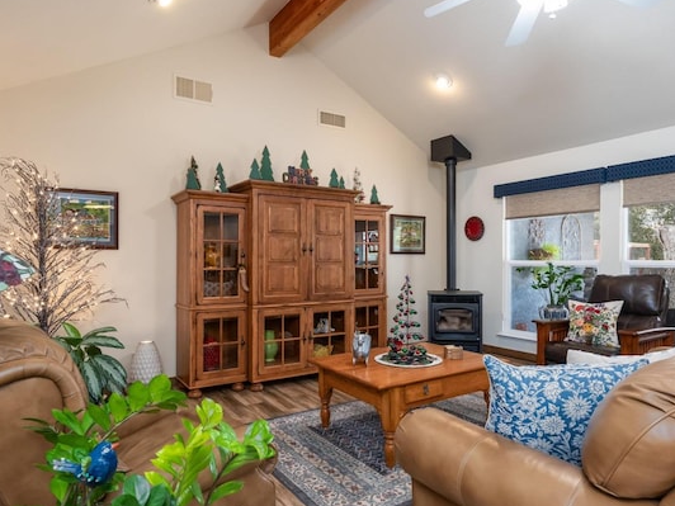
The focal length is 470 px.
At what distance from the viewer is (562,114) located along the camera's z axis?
4.43 meters

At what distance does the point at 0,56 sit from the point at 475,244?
194 inches

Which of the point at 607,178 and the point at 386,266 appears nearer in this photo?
the point at 607,178

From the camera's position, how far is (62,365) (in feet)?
4.16

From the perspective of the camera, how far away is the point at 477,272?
577cm

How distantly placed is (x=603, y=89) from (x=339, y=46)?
2.50 meters

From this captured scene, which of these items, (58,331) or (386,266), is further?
(386,266)

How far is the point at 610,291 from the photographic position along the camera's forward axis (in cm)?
390

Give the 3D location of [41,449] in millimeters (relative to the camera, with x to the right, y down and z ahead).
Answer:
(-772, 513, 1209)

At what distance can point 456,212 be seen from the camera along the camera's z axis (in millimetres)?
5876

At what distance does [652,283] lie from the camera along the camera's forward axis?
12.2 ft

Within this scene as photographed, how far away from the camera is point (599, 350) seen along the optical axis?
3.47m

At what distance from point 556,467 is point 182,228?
11.9ft

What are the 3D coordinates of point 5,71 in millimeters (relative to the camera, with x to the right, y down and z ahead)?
(-2352, -1285, 3311)

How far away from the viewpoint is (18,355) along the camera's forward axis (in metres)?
1.21

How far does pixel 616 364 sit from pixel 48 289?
345cm

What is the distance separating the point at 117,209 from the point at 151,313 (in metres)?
0.94

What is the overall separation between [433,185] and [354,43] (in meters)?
2.07

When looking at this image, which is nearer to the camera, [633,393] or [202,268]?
[633,393]

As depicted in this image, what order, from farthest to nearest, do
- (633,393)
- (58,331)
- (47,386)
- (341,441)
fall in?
(58,331), (341,441), (47,386), (633,393)

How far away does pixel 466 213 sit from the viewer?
590 centimetres

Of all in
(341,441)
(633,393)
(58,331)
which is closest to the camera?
(633,393)

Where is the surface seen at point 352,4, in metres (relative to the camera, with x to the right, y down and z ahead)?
(0.13, -2.25, 4.26)
